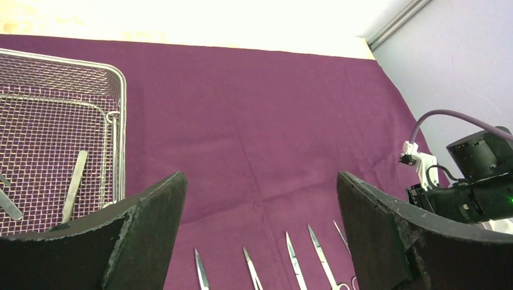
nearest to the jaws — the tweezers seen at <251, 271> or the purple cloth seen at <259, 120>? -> the tweezers
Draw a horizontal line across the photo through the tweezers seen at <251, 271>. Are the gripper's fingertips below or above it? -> above
